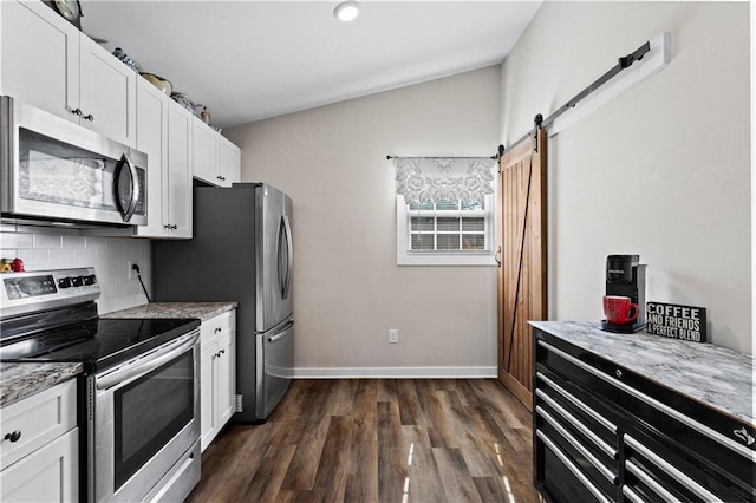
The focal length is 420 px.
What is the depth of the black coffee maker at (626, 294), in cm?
188.3
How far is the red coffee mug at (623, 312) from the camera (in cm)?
179.5
